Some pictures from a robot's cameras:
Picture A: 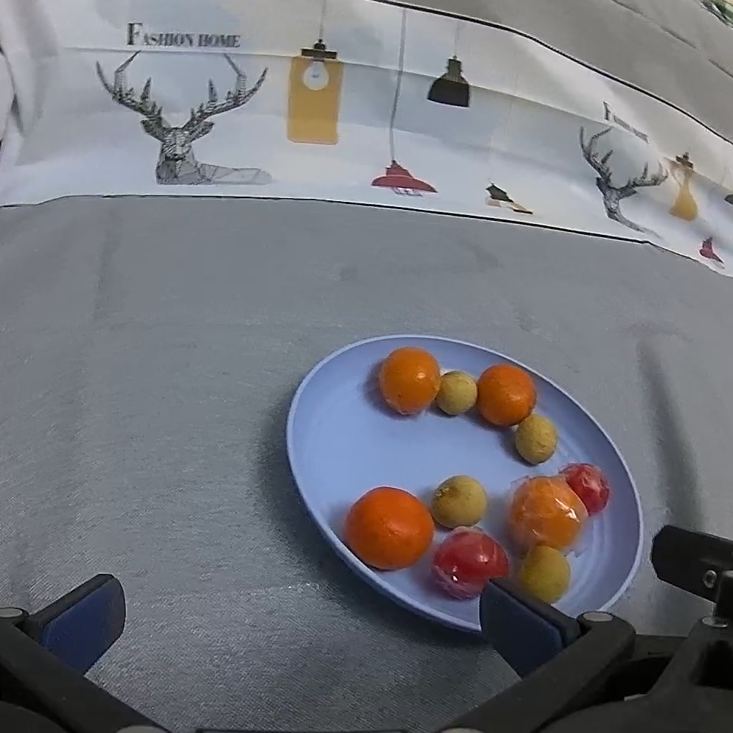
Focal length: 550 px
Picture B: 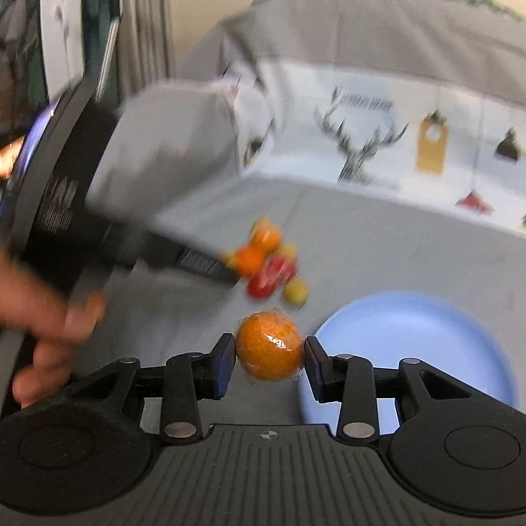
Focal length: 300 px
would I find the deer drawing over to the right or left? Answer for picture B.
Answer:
Right
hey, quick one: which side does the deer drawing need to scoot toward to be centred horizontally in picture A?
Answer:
Right
